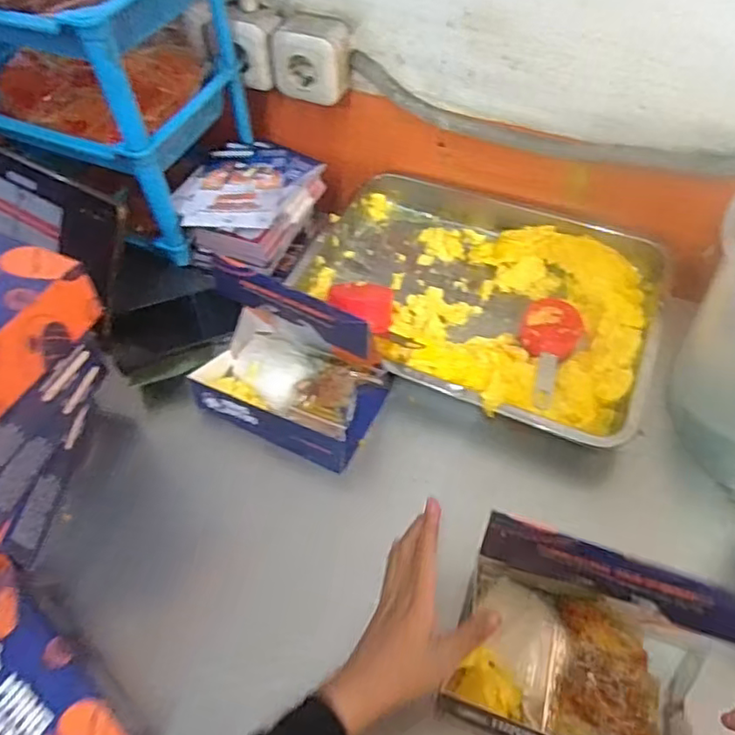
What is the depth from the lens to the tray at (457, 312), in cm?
71.2
